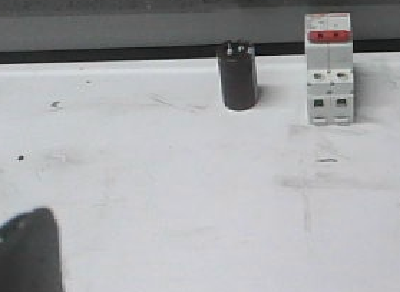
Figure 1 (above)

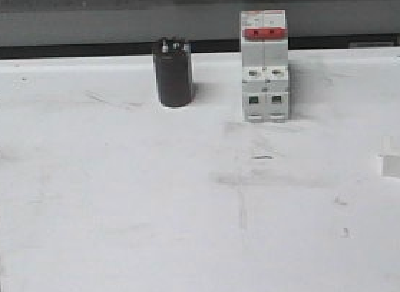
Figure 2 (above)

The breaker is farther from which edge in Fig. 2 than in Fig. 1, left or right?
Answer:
Right.
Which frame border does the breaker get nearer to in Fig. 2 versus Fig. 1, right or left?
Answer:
Left.
